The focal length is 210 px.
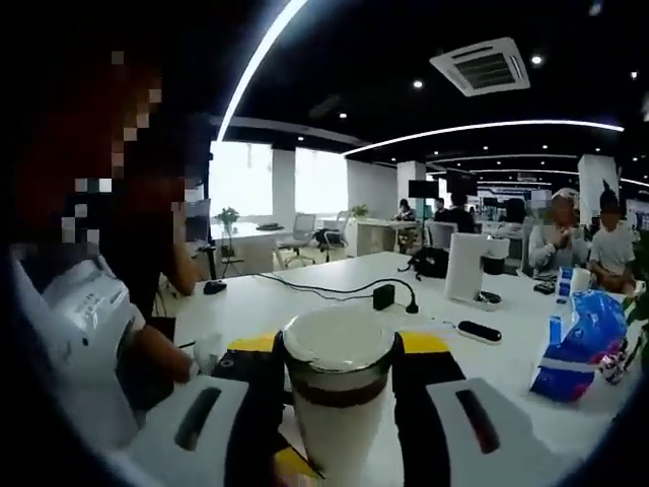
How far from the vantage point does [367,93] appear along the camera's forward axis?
2955 millimetres

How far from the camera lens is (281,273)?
91.9 cm

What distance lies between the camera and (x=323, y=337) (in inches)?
3.90

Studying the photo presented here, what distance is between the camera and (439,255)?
0.847m

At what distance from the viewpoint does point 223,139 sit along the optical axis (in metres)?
3.954

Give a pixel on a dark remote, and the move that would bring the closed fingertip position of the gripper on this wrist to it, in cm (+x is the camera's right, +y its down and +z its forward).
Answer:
[479,330], offset (32.8, 16.3, 26.3)

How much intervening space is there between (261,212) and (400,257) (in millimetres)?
4105

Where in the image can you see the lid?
[338,340]

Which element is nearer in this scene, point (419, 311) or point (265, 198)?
point (419, 311)

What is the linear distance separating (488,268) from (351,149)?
5.720 metres

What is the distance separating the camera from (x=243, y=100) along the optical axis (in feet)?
9.741

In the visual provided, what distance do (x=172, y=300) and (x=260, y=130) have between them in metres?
4.901

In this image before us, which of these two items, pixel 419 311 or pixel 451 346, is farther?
pixel 419 311

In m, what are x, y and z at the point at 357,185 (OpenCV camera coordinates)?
(0.600, -1.515, 5.930)

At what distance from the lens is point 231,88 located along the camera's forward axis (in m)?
2.399

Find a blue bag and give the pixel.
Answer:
[578, 345]

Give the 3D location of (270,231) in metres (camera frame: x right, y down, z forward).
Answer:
(-0.831, -0.084, 2.604)

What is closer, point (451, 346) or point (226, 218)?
point (451, 346)

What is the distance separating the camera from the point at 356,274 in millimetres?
917

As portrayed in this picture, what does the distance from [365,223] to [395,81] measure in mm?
2628
